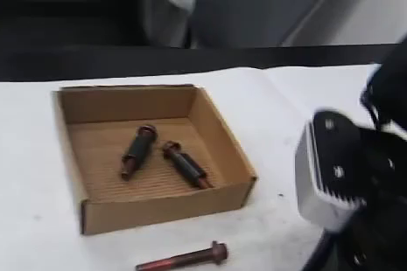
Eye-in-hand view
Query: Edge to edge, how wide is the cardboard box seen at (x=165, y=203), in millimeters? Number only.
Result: 159
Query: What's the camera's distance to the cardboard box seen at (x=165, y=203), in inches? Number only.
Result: 14.0
